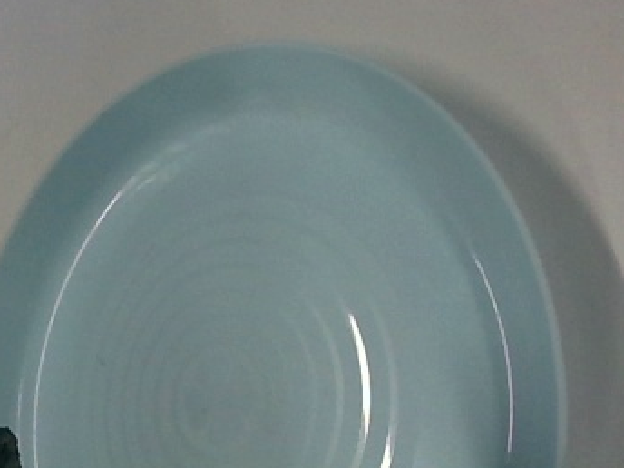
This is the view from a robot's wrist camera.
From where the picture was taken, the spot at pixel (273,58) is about 19 centimetres away.
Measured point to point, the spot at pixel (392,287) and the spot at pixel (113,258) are 10 centimetres apart.
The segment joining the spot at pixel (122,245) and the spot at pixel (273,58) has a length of 8 centimetres.
